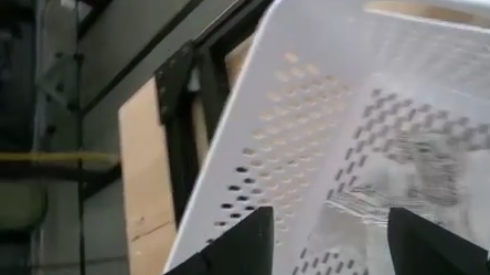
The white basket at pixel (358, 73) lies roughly thirteen centimetres from the fingertips.
